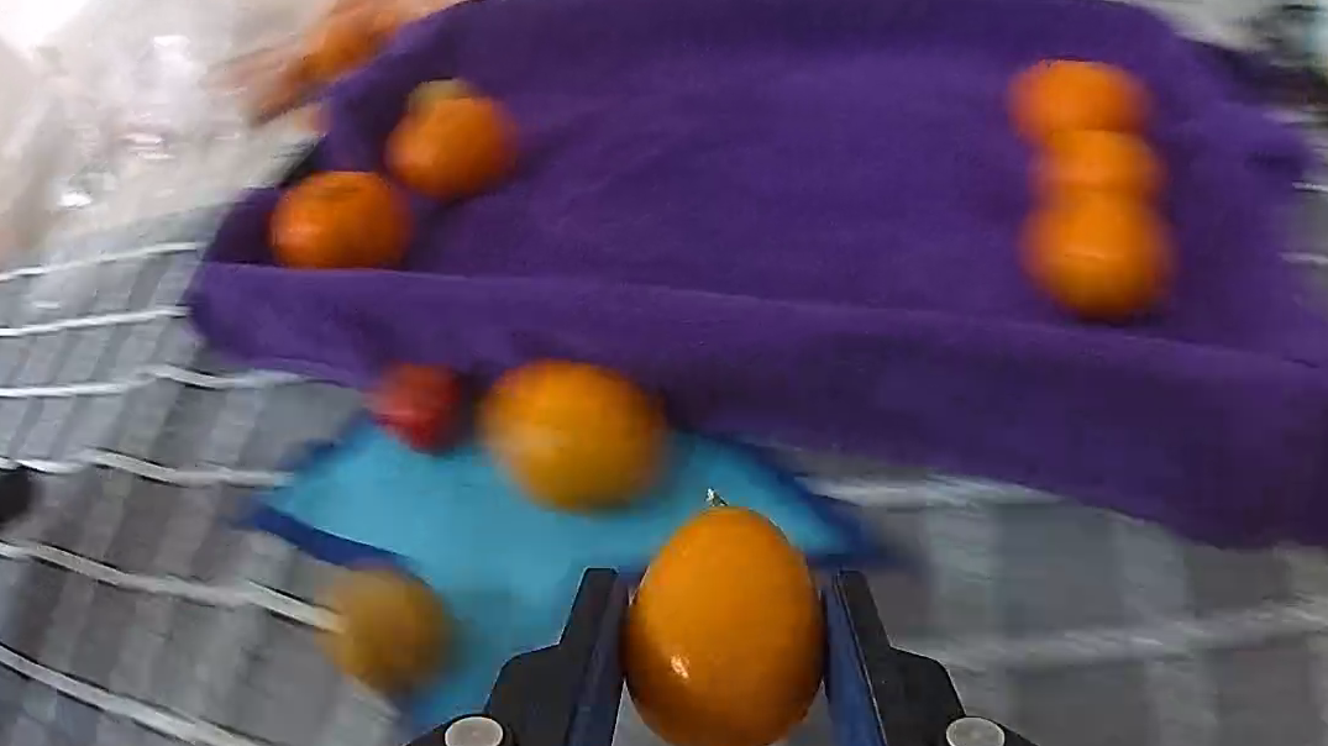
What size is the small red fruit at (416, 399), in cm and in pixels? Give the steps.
Real size ~ 2.1 cm
Opposite edges: (412, 448), (419, 364)
Size in pixels = sqrt((419 - 412)**2 + (448 - 364)**2) = 84 px
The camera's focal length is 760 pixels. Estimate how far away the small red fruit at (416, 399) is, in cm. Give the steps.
Distance = focal length * real size / size in pixels = 760 * 2.1 / 84 = 19.0 cm
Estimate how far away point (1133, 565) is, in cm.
14.5
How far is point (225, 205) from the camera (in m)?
0.286
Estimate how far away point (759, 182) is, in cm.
24.0
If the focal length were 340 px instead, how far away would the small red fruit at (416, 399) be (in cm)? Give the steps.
Distance = focal length * real size / size in pixels = 340 * 2.1 / 84 = 8.5 cm
